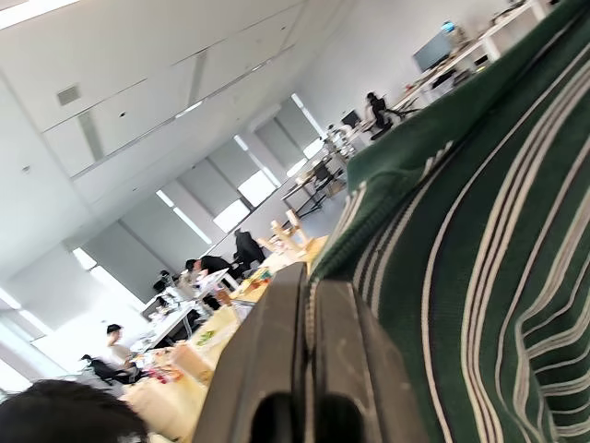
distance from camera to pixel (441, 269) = 93 mm
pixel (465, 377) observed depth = 99 mm
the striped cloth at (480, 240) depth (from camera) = 91 mm
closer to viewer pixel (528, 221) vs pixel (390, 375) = pixel (390, 375)
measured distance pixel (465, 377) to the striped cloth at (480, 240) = 49 mm
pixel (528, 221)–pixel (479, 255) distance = 18 mm
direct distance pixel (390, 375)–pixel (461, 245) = 58 mm
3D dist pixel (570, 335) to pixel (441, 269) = 68 mm
